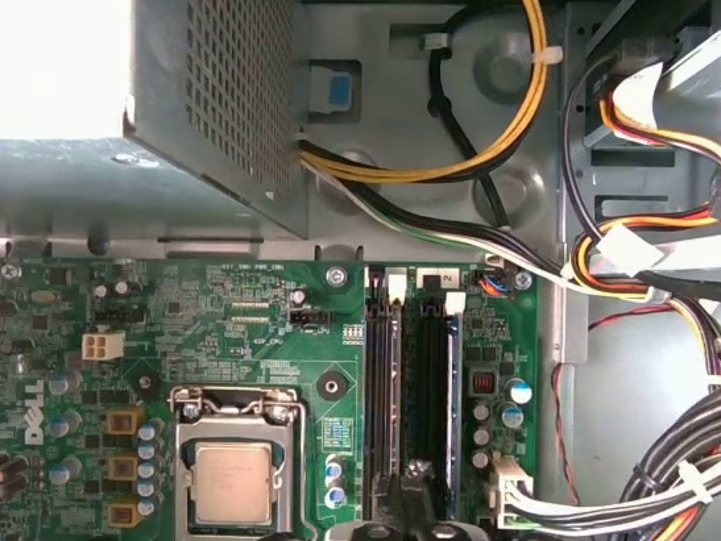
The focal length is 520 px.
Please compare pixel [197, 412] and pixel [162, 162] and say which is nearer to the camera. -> Pixel [162, 162]
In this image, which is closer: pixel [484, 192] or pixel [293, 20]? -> Pixel [293, 20]
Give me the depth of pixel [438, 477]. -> About 18.0 cm
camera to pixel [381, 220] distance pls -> About 20.1 cm
